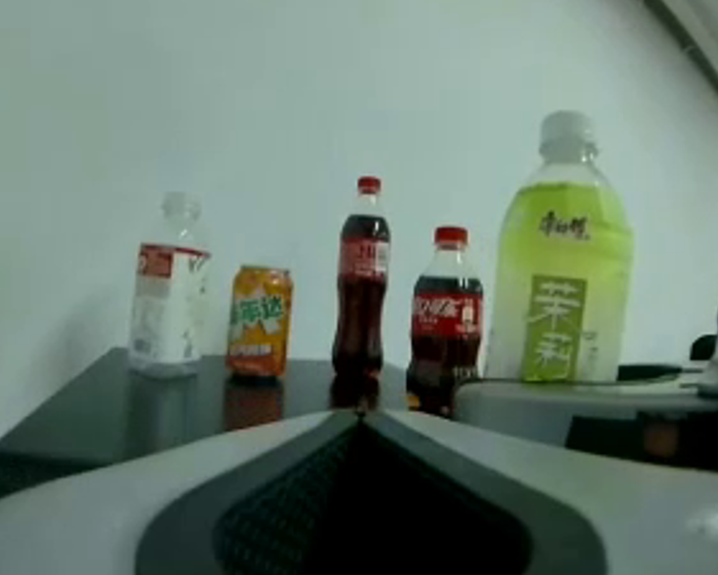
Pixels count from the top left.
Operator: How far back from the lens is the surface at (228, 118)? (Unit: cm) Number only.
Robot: 55.9
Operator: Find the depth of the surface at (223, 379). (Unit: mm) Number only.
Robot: 367
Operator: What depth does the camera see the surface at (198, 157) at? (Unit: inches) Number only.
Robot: 21.3
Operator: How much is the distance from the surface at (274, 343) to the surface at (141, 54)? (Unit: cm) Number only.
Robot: 49.5
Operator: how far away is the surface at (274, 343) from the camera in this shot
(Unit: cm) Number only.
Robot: 39.1
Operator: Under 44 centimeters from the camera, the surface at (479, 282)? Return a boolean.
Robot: True
